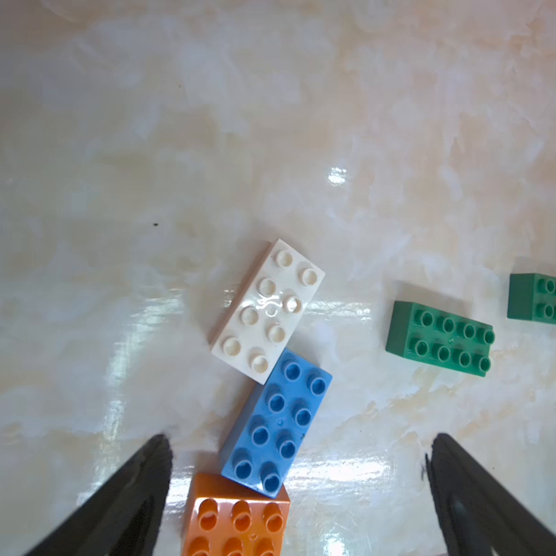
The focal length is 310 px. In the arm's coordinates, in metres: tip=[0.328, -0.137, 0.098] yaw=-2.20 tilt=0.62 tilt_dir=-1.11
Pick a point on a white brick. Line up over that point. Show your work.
White brick: at (269, 309)
Where the gripper would land: (264, 389)
Offset right in the image ≈ 0.002 m
Offset up in the image ≈ 0.036 m
Image right, in the arm's axes = (cos(yaw), sin(yaw)) = (cos(-2.20), sin(-2.20)) = (-0.589, -0.808)
Image up, in the arm's axes = (-sin(yaw), cos(yaw)) = (0.808, -0.589)
Move = offset right × image right + offset up × image up = 0.002 × (-0.589, -0.808) + 0.036 × (0.808, -0.589) = (0.028, -0.023) m
New position = tip + move = (0.328, -0.137) + (0.028, -0.023) = (0.356, -0.160) m
Distance to move = √(0.028² + (-0.023)²) = 0.036 m
Lined up to begin with (within 0.02 m)? 0.036 ≥ 0.02, so no
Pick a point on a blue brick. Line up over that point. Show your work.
Blue brick: at (277, 424)
Where the gripper would land: (264, 389)
Offset right in the image ≈ 0.007 m
Offset up in the image ≈ -0.017 m
Image right, in the arm's axes = (cos(yaw), sin(yaw)) = (cos(-2.20), sin(-2.20)) = (-0.589, -0.808)
Image up, in the arm's axes = (-sin(yaw), cos(yaw)) = (0.808, -0.589)
Move = offset right × image right + offset up × image up = 0.007 × (-0.589, -0.808) + (-0.017) × (0.808, -0.589) = (-0.018, 0.004) m
New position = tip + move = (0.328, -0.137) + (-0.018, 0.004) = (0.310, -0.133) m
Distance to move = √((-0.018)² + 0.004²) = 0.018 m
Lined up to begin with (within 0.02 m)? 0.018 < 0.02, so yes
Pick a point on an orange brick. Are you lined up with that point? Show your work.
Orange brick: at (237, 518)
Where the gripper would land: (264, 389)
Offset right in the image ≈ -0.014 m
Offset up in the image ≈ -0.054 m
Image right, in the arm's axes = (cos(yaw), sin(yaw)) = (cos(-2.20), sin(-2.20)) = (-0.589, -0.808)
Image up, in the arm's axes = (-sin(yaw), cos(yaw)) = (0.808, -0.589)
Move = offset right × image right + offset up × image up = -0.014 × (-0.589, -0.808) + (-0.054) × (0.808, -0.589) = (-0.035, 0.043) m
New position = tip + move = (0.328, -0.137) + (-0.035, 0.043) = (0.293, -0.094) m
Distance to move = √((-0.035)² + 0.043²) = 0.055 m
Lined up (within 0.02 m)? 0.055 ≥ 0.02, so no
